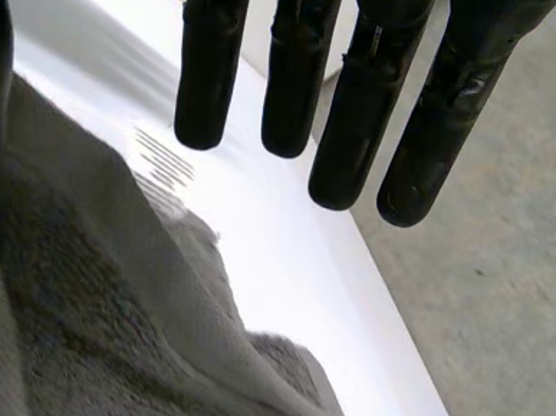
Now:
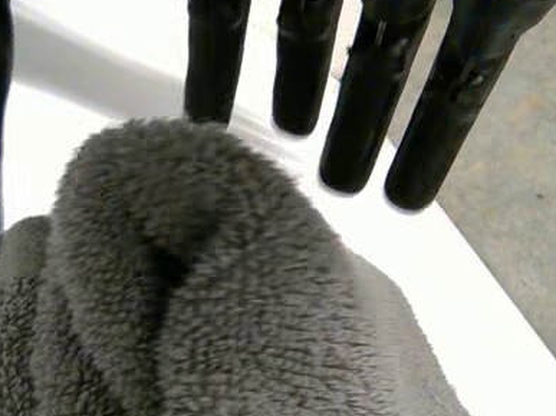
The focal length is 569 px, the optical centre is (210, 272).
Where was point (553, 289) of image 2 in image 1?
[476, 375]
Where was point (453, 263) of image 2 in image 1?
[378, 334]
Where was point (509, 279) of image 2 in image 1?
[432, 355]
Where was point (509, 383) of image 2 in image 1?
out of view
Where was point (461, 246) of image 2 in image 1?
[389, 311]
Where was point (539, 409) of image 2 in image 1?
out of view
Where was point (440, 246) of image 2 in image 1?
[367, 312]
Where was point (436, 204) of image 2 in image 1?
[370, 259]
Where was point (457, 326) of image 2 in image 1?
out of view
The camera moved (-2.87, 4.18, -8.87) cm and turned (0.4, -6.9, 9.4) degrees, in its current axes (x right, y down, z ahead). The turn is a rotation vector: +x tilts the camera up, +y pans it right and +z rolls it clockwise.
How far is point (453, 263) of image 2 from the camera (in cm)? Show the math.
In image 1: (378, 334)
Lens distortion: small
Without the rotation = (378, 334) rotated by (-0.4, 6.9, -9.4) degrees = (464, 306)
Disparity in y = 306 − 263 = 43 px
Pixels from centre = 306 − 272 = 34 px
Depth = (focal length × move down − pixels from centre × move ahead) ÷ disparity = (569 × 4.18 − 34 × (-8.87)) ÷ 43 = (2378.42 − (-301.58)) ÷ 43 = 2680 ÷ 43 = 62.3 cm
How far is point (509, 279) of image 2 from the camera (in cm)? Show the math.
In image 1: (432, 355)
Lens distortion: small
Without the rotation = (432, 355) rotated by (-0.4, 6.9, -9.4) degrees = (527, 319)
Disparity in y = 319 − 279 = 40 px
Pixels from centre = 319 − 272 = 47 px
Depth = (focal length × move down − pixels from centre × move ahead) ÷ disparity = (569 × 4.18 − 47 × (-8.87)) ÷ 40 = (2378.42 − (-416.89)) ÷ 40 = 2795.31 ÷ 40 = 69.9 cm
